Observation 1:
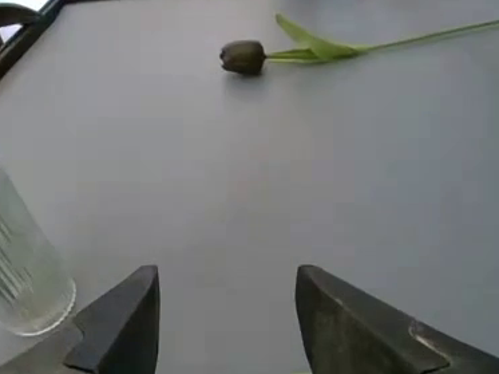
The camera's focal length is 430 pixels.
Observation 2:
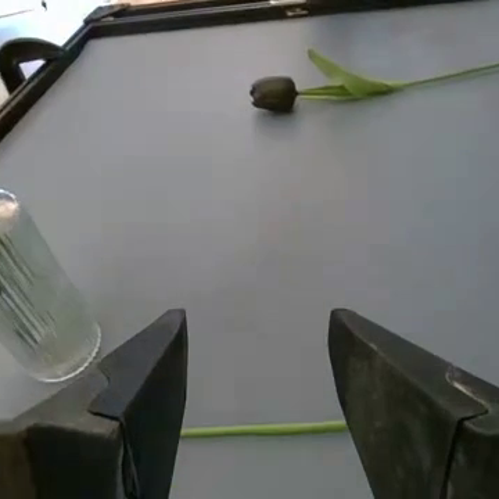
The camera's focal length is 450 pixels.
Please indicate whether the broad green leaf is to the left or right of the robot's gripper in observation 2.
right

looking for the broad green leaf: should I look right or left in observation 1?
right

